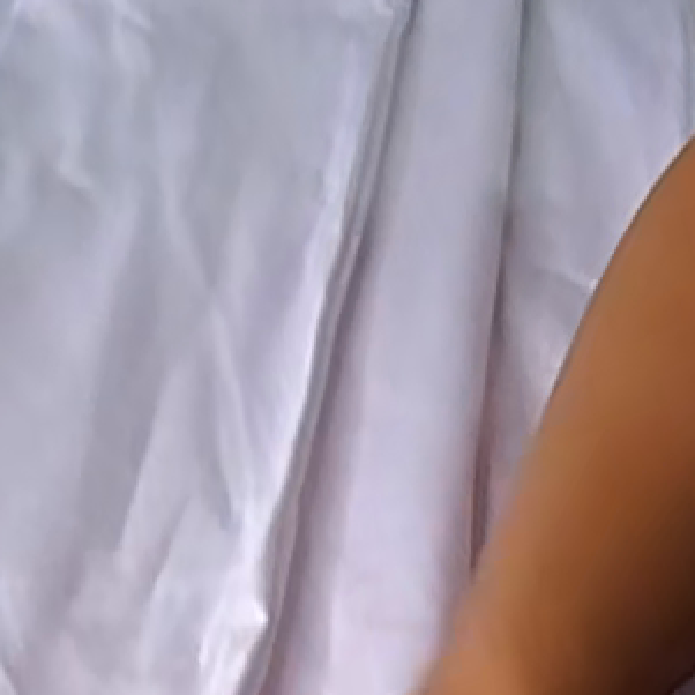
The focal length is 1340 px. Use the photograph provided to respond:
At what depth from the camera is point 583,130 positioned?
47.3 centimetres

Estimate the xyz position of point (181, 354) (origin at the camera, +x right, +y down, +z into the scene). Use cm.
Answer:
(-5.1, 0.1, 42.6)

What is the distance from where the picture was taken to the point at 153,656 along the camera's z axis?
372mm

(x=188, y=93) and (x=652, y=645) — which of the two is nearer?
(x=652, y=645)

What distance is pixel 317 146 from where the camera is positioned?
47.0 centimetres

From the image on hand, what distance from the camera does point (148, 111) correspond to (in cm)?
49.2

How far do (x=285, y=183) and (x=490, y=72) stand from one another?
3.62 inches

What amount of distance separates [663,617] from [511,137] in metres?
0.219

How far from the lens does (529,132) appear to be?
471mm

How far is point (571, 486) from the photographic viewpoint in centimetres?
29.5

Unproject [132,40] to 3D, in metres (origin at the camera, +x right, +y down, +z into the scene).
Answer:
(-0.083, -0.118, 0.513)

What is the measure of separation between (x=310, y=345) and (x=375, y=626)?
0.303ft

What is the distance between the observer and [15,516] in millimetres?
399

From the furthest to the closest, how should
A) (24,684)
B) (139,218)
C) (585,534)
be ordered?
(139,218), (24,684), (585,534)

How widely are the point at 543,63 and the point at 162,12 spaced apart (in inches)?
5.95

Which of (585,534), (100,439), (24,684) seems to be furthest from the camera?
(100,439)

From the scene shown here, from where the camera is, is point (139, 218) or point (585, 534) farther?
point (139, 218)

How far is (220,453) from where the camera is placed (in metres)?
0.405

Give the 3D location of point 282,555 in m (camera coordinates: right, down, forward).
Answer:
(-0.017, 0.055, 0.374)

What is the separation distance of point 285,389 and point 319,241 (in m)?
0.057

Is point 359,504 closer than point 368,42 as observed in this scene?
Yes

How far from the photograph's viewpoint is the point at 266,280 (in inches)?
17.23

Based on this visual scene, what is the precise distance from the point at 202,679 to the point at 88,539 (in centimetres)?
5.7
